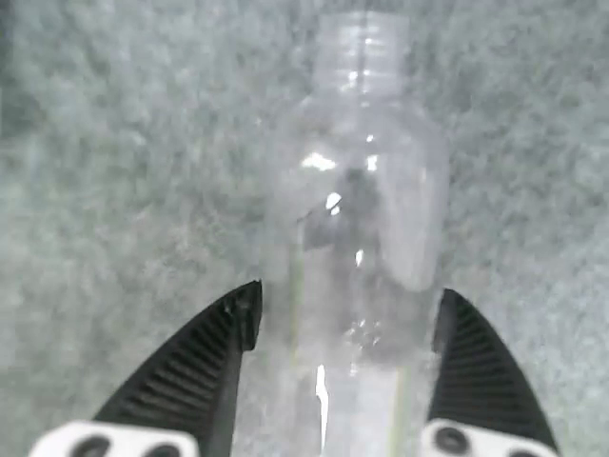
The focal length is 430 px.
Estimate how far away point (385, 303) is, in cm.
12.9
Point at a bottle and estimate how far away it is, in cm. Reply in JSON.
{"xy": [358, 164], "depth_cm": 11.2}
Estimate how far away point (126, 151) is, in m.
0.12
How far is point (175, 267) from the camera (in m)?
0.13
